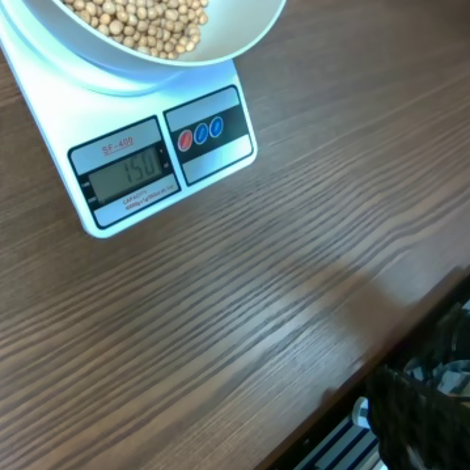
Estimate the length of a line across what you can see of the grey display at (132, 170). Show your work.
Physical size ≈ 4.8 cm
Endpoints: (94, 190), (157, 159)
Size in the image = √((157 − 94)² + (190 − 159)²) = 70 px
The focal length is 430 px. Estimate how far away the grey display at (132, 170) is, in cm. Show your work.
Distance = focal length × physical size / size in the image = 430 × 4.8 / 70 = 29.5 cm
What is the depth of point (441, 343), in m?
0.438
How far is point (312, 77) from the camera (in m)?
0.382
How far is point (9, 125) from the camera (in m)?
0.260
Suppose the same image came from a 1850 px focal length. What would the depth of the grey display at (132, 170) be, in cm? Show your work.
Distance = focal length × physical size / size in the image = 1850 × 4.8 / 70 = 126.9 cm
